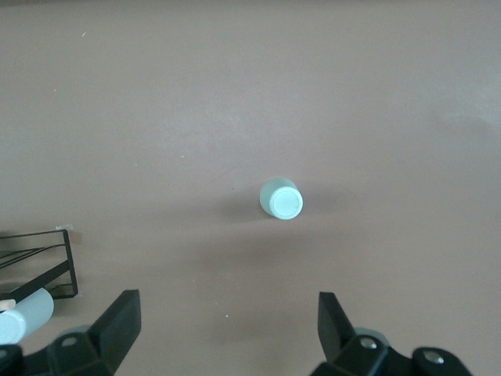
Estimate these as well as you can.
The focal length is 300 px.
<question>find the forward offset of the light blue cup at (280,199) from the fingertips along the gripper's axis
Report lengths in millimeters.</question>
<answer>339</answer>
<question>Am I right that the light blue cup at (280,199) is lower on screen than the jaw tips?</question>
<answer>no</answer>
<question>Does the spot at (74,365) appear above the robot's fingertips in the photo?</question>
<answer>no</answer>
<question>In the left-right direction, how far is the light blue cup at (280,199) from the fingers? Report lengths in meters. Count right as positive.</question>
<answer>0.060</answer>
